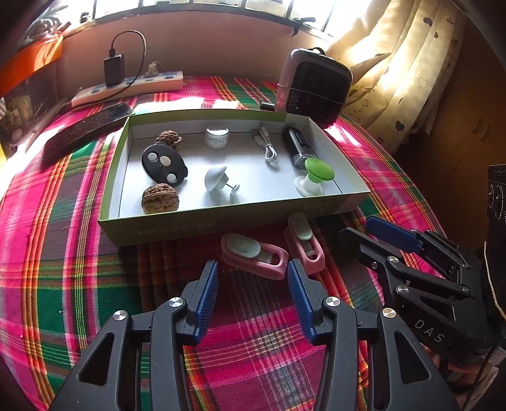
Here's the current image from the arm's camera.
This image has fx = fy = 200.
Between the shallow green-sided box located at 221,226 and the green knob located at 318,171, how far is it (mm)? Just the number. 106
Can you measure the white mushroom knob located at 217,179 to the small jar located at 217,136 (mm)? Just the number. 71
Wider than 46mm? I mean the small jar located at 217,136. Yes or no? no
Camera distance of the green knob located at 318,171 (mm)? Just the number. 177
